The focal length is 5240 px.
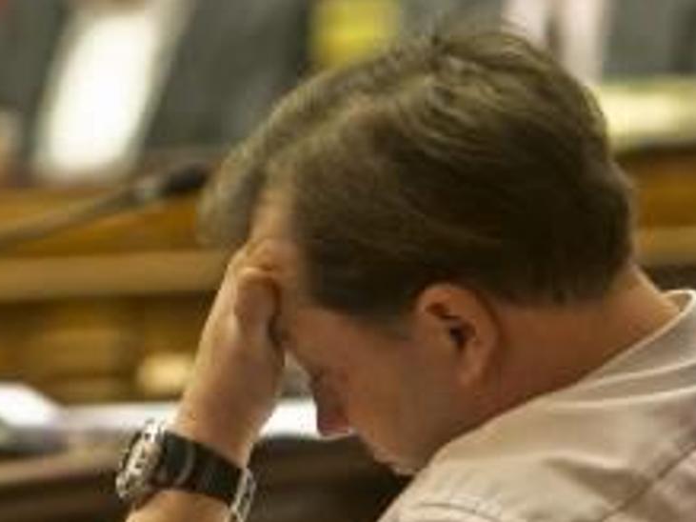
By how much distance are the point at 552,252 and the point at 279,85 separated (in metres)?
9.28

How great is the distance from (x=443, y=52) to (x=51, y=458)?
9.41 ft

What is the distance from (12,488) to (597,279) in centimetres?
260

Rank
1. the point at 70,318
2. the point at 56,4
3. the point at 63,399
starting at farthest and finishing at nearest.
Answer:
the point at 56,4, the point at 70,318, the point at 63,399

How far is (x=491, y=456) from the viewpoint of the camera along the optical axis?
3142 mm

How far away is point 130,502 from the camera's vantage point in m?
3.88

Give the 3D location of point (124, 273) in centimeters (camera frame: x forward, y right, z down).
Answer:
(960, -41, 2)

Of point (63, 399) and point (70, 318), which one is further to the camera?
point (70, 318)

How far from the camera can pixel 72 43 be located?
44.0 feet

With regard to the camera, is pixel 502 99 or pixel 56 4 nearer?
pixel 502 99

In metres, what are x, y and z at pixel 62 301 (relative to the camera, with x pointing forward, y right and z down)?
(9.90, -0.54, 0.08)

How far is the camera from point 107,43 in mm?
13206

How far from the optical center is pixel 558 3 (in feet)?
38.2

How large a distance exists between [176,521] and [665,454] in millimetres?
652

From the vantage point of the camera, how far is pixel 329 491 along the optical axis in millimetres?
6172

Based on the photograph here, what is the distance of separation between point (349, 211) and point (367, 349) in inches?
7.1

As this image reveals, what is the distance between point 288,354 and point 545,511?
0.51m

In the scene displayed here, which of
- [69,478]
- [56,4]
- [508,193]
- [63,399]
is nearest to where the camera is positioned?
[508,193]

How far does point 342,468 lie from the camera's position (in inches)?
241

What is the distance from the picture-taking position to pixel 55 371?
30.0ft

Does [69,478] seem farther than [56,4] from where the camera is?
No

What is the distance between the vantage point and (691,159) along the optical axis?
936 centimetres

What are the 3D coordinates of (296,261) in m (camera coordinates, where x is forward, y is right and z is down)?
(3.27, -0.03, 0.00)
